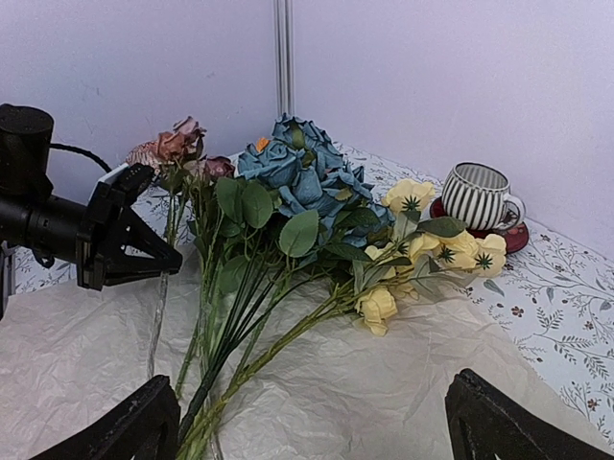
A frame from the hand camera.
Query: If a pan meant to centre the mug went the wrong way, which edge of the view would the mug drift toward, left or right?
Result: right
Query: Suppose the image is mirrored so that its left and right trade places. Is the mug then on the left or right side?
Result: left
